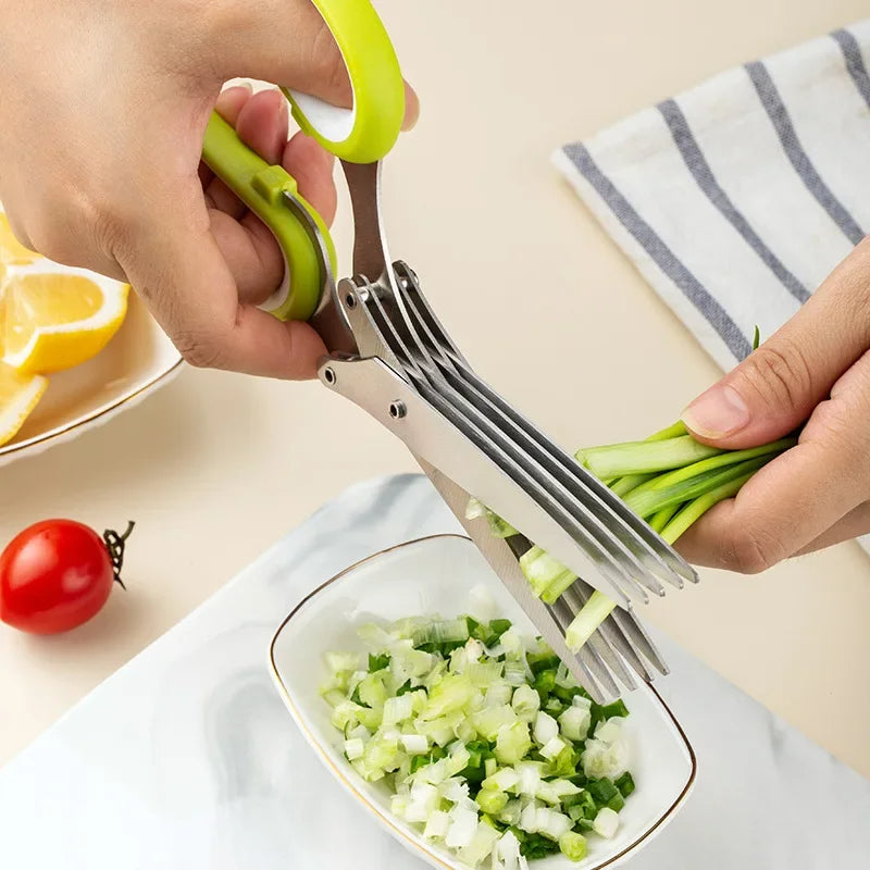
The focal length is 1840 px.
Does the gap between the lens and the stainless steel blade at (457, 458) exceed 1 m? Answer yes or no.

No

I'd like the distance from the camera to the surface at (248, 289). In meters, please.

~0.501 m

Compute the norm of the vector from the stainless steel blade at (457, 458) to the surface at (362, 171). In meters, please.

~0.083 m

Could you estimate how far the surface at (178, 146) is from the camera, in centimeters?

~44.5 cm

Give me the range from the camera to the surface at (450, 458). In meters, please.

~0.432 m

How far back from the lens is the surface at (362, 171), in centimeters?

~46.4 cm

